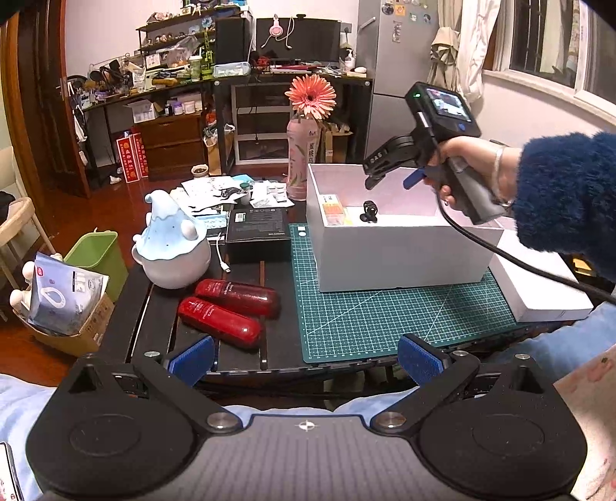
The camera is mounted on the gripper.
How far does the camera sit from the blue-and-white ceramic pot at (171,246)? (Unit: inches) 14.0 in
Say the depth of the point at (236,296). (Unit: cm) 36.7 cm
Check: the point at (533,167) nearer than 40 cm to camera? yep
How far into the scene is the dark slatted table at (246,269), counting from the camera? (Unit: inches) 17.6 in
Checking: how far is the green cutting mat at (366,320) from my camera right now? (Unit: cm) 37.8 cm
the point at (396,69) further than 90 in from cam nope
